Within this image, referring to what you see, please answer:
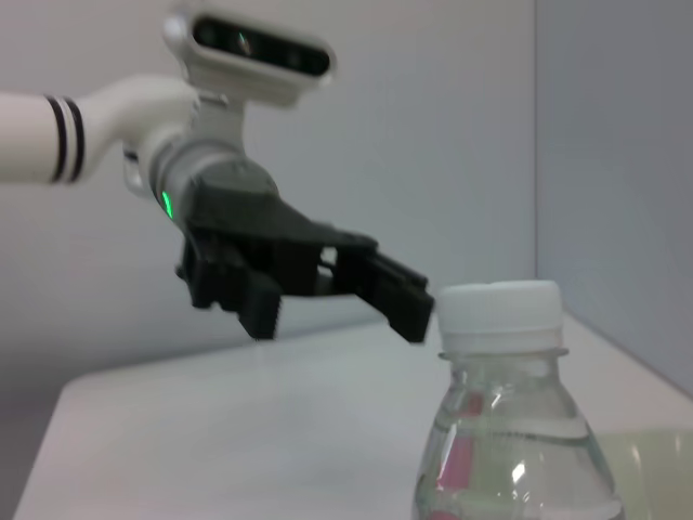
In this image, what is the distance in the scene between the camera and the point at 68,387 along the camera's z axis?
73.8 centimetres

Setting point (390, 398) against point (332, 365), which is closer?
point (390, 398)

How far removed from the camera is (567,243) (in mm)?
775

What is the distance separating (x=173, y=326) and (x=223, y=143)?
16.71 inches

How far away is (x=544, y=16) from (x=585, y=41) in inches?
3.52

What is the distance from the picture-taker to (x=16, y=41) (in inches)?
25.78

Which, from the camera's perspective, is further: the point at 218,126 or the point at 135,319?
the point at 135,319

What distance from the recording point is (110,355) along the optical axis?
0.77 m

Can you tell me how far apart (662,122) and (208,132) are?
411mm

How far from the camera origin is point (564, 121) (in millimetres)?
744

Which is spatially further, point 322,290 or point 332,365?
point 332,365

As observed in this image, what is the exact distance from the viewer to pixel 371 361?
739 mm

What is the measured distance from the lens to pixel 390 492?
0.52 metres

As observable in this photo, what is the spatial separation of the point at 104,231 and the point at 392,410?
1.217 feet

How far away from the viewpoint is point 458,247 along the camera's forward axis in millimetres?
834

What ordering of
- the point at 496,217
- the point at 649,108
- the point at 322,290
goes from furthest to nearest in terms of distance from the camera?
1. the point at 496,217
2. the point at 649,108
3. the point at 322,290

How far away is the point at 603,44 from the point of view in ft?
2.15

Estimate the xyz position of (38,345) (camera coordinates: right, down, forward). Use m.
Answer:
(-0.356, 0.094, 0.747)

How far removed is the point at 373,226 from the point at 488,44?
251 mm

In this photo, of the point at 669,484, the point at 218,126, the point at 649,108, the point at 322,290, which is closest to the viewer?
the point at 322,290

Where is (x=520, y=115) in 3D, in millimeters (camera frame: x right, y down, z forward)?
(202, -179, 804)

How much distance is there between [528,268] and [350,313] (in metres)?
0.24

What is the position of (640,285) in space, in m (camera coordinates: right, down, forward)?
(0.283, 0.023, 0.654)
